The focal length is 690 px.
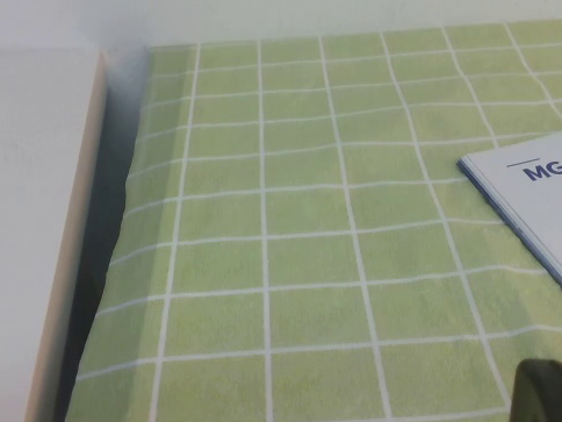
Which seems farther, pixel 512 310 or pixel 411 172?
pixel 411 172

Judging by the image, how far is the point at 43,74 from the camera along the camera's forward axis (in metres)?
0.572

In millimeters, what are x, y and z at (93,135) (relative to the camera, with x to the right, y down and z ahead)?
(-137, -55, 515)

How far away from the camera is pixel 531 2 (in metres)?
0.591

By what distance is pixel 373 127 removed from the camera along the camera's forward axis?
47.6cm

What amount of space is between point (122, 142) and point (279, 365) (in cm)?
39.6

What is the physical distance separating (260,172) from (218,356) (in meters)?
0.151

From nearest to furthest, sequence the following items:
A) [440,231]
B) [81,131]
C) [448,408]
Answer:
[448,408] < [440,231] < [81,131]

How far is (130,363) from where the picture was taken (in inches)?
12.82

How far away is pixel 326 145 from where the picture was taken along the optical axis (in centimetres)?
46.2

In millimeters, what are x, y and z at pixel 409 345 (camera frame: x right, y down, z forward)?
(59, 62, 319)

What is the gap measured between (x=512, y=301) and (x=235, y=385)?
0.458ft

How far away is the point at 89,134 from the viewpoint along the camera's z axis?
19.98 inches

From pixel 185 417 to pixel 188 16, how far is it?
15.21 inches

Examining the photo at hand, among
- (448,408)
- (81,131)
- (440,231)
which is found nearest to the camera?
(448,408)

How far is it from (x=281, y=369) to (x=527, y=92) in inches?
11.81

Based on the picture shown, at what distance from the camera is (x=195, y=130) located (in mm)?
492

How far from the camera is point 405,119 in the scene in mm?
482

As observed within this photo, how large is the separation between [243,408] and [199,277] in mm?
90

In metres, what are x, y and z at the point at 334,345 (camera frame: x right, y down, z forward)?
(0.025, 0.063, 0.322)

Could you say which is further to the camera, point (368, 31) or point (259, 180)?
point (368, 31)

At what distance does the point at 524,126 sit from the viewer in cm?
46.4
